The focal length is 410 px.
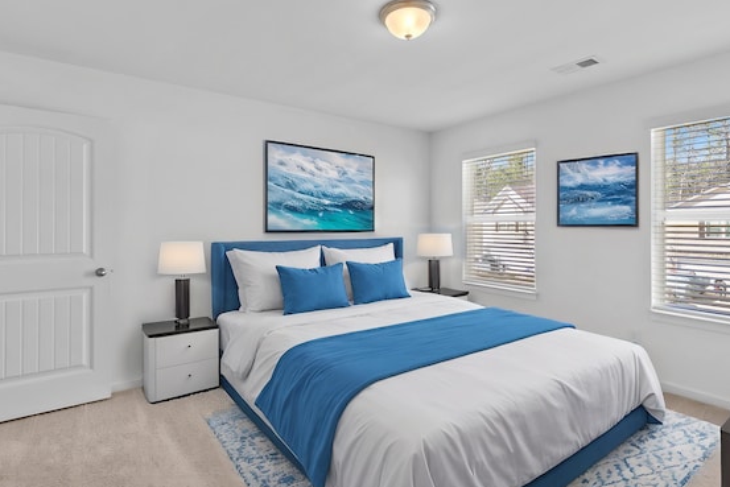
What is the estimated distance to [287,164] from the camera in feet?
13.2

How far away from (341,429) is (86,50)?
293 cm

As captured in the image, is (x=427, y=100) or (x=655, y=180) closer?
(x=655, y=180)

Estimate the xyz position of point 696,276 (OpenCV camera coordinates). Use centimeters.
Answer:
(248, 24, 316)

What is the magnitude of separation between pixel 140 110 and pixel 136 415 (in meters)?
2.30

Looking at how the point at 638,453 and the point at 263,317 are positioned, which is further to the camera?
the point at 263,317

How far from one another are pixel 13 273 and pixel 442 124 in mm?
4232

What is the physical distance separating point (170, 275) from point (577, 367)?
2879 millimetres

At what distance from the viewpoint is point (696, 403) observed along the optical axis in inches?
121

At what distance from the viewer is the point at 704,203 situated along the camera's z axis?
308cm

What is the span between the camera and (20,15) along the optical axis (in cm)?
229

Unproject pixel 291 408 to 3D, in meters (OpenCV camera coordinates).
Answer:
(-0.38, 0.83, 2.11)

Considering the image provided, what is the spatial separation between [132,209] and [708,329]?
4.42m

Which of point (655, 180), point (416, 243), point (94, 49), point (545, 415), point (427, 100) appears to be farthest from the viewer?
point (416, 243)

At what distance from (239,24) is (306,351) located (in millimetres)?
1966

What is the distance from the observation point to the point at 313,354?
2242 mm

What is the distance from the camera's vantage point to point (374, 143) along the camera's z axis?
4.74m

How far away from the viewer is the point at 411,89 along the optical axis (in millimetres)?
3592

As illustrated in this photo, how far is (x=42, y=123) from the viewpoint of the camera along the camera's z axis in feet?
9.13

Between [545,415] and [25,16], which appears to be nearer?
[545,415]

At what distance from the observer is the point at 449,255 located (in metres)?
4.66

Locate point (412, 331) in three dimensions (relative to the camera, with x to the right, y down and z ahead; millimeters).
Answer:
(303, 565, 2682)

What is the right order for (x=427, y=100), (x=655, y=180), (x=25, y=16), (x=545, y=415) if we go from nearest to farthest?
(x=545, y=415) < (x=25, y=16) < (x=655, y=180) < (x=427, y=100)
